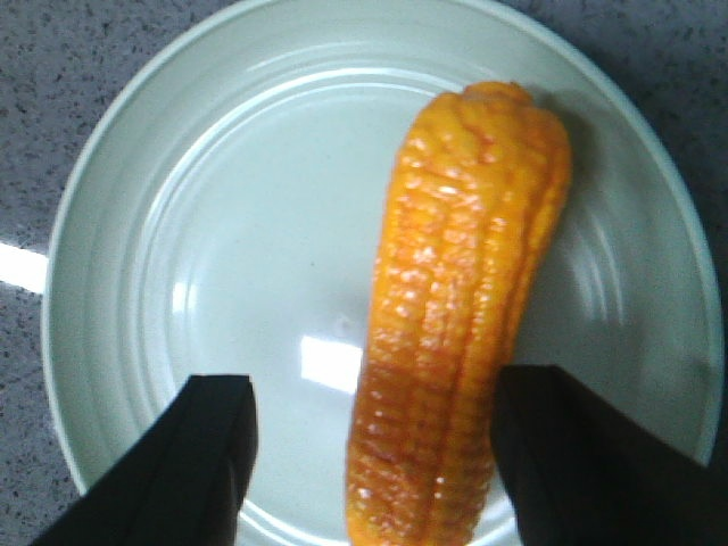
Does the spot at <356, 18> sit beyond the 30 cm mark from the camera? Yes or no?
no
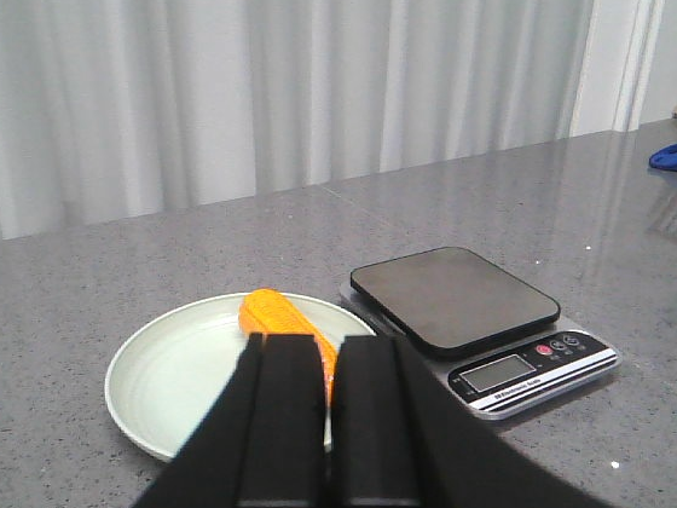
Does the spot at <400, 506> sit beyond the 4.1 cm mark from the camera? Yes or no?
yes
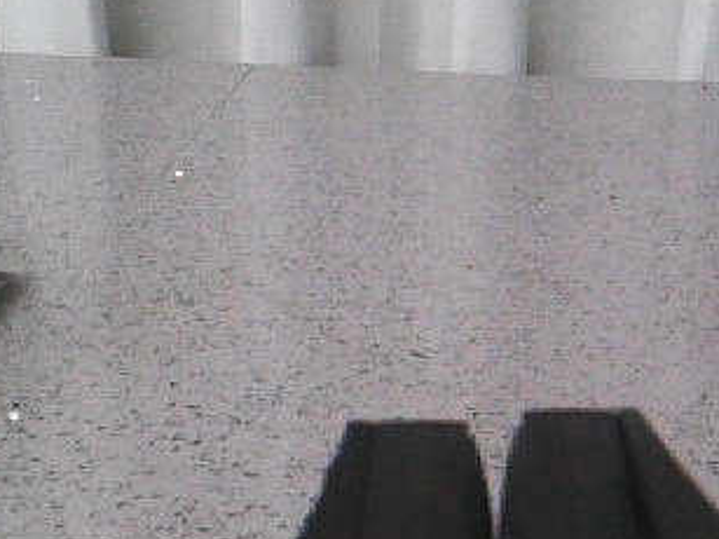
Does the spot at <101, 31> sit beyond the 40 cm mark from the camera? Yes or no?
yes
